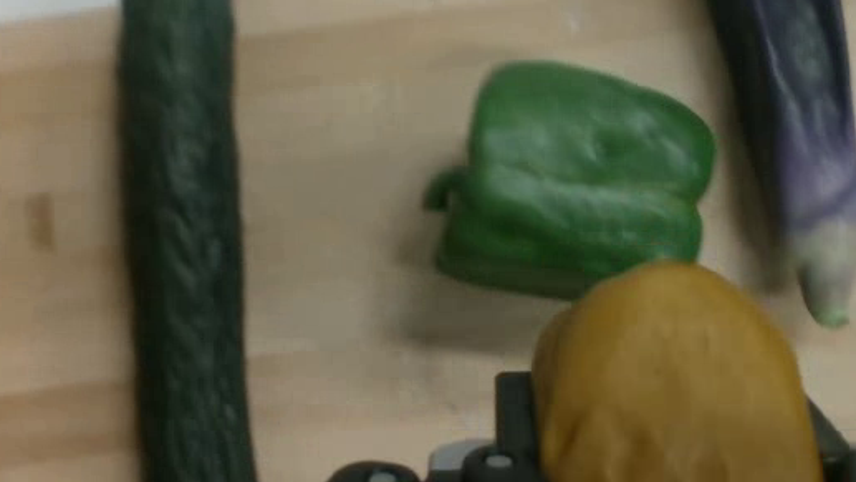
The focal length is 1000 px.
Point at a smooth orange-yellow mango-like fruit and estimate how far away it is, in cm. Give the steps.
Location: (679, 419)
Opposite edges: (539, 440), (811, 412)
Apparent size = √((811 − 539)² + (440 − 412)²) = 273 px
True size ≈ 4.0 cm
Distance = focal length × true size ÷ apparent size = 1000 × 4.0 ÷ 273 = 14.7 cm
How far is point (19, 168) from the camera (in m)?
0.357
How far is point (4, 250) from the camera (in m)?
0.350
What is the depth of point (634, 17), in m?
0.363
